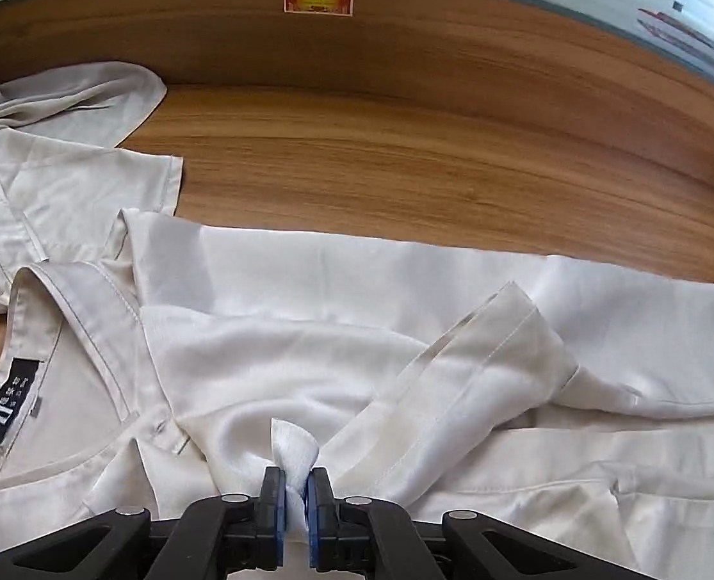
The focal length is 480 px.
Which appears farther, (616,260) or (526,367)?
(616,260)

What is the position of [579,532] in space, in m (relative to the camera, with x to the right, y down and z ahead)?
(0.101, 0.101, 0.174)

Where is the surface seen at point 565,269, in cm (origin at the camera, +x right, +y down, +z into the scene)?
(13.9, -1.6, 29.8)

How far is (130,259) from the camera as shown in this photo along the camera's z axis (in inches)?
9.99

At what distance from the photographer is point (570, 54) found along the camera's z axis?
15.61 inches

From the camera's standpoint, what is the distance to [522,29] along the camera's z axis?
389 mm

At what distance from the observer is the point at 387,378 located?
22.6cm

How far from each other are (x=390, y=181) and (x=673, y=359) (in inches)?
9.48

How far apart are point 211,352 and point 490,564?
0.177m

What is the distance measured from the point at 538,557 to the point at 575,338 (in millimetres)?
223

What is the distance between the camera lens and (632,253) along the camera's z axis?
0.341 meters

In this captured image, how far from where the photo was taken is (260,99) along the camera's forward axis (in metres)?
0.434

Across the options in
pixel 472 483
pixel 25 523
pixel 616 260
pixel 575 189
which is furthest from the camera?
pixel 575 189

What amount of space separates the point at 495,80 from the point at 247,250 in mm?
316

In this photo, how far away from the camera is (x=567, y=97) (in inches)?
16.92

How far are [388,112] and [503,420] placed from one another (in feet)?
1.041

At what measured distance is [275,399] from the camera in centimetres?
20.1

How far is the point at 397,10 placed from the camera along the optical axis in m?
0.393

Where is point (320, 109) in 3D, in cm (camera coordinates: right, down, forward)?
(-3.0, -16.9, 42.5)

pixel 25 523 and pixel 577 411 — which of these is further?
pixel 577 411

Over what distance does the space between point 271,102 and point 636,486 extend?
424mm

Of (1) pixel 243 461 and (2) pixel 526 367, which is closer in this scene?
(1) pixel 243 461

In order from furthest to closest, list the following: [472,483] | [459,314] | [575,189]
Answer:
[575,189]
[459,314]
[472,483]
